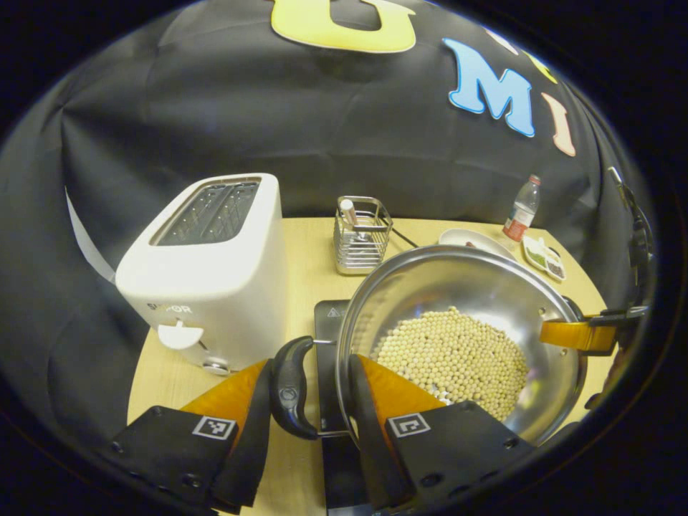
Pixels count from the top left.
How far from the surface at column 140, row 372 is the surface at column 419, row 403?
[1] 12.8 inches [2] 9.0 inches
[1] 12.8 inches
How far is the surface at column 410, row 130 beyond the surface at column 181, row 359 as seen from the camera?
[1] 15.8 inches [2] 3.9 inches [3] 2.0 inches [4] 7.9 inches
[4] 7.9 inches
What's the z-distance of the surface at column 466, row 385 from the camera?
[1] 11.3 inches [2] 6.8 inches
[2] 6.8 inches
